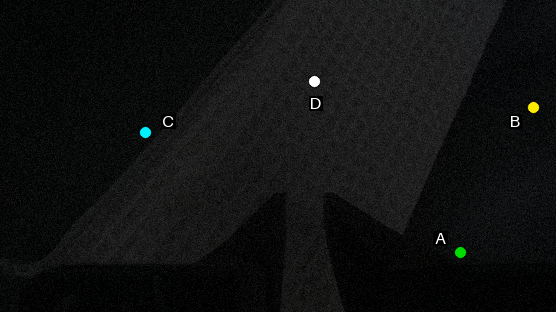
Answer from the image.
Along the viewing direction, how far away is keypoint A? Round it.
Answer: Keypoint A is at a depth of 0.14 m.
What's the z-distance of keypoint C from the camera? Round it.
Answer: Along the camera's viewing axis, keypoint C is 0.11 m out.
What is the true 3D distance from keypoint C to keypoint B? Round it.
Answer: Keypoint C and keypoint B are 0.21 m apart.
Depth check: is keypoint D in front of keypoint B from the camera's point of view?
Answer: yes
